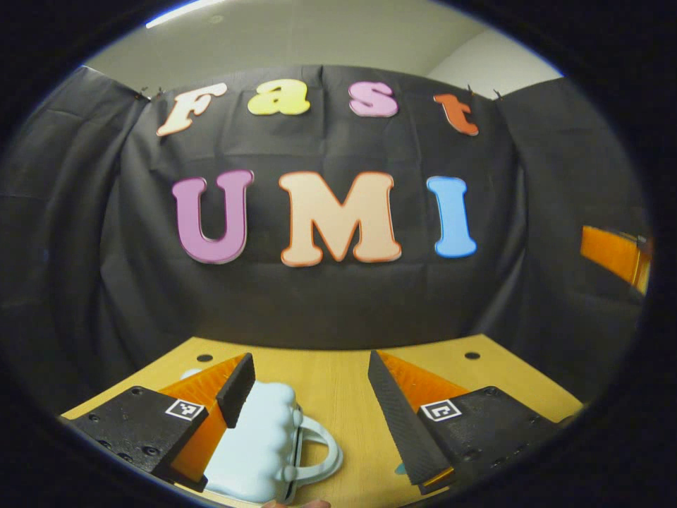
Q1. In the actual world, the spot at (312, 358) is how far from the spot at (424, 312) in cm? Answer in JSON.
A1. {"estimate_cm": 40.6}

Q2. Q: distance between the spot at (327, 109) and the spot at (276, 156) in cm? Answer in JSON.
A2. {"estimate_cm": 29.0}

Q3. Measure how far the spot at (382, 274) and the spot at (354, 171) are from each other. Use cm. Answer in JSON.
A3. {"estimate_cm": 37.1}

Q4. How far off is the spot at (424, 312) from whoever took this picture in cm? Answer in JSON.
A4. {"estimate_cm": 70.8}

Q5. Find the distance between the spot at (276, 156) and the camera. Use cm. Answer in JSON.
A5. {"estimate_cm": 63.6}

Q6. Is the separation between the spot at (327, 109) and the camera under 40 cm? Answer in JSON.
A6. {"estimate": false}

